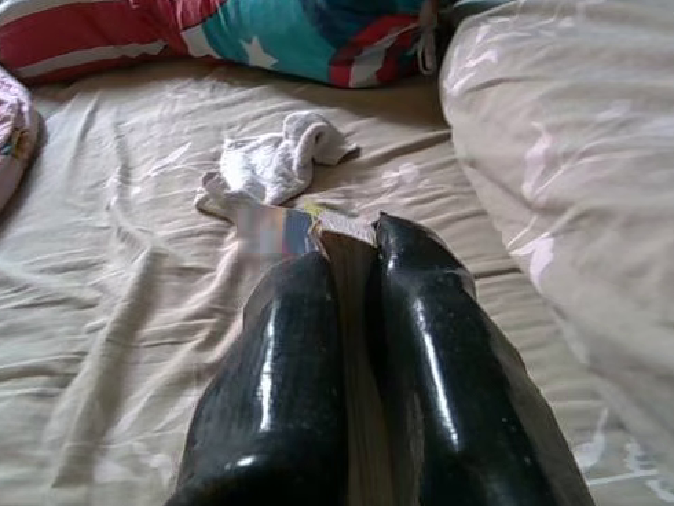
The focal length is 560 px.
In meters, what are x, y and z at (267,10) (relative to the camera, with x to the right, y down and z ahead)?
(-0.091, -0.311, 0.695)

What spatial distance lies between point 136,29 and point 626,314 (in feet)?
2.823

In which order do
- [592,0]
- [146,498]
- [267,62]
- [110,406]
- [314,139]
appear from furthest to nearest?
[267,62] > [314,139] > [592,0] > [110,406] > [146,498]

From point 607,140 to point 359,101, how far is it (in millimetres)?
375

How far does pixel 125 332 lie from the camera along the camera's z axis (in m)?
0.477

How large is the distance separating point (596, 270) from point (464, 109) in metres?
0.255

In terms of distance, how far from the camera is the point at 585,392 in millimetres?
353

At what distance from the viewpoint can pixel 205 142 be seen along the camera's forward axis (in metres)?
0.723

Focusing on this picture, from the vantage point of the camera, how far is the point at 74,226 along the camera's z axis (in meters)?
0.640

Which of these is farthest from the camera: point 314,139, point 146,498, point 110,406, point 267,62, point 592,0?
point 267,62

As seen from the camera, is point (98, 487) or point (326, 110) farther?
point (326, 110)

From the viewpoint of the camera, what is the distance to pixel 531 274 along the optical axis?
40.8 cm

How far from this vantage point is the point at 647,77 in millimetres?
417

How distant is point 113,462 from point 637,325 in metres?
0.353

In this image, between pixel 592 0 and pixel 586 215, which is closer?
pixel 586 215

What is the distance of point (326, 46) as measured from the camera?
2.195ft

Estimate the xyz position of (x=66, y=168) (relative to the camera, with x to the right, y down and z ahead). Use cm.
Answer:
(-37.7, -11.7, 74.7)

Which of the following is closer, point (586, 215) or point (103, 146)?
point (586, 215)

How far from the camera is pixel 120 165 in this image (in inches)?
28.41

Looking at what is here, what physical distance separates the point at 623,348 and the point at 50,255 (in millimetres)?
571

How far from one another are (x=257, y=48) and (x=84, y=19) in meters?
0.360

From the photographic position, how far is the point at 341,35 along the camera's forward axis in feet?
2.141

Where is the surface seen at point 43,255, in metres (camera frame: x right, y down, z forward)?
(-0.334, 0.003, 0.610)
